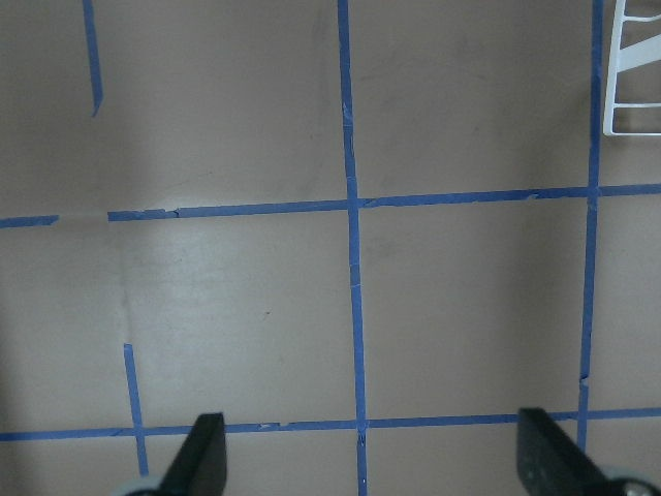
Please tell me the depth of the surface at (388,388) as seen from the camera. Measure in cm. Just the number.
51.5
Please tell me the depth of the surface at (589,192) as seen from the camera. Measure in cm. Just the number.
47.4
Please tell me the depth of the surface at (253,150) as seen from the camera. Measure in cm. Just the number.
47.5
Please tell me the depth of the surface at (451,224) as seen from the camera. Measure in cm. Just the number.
48.3
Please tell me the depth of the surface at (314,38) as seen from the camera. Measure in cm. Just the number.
45.5
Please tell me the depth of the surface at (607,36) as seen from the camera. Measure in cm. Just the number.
44.9
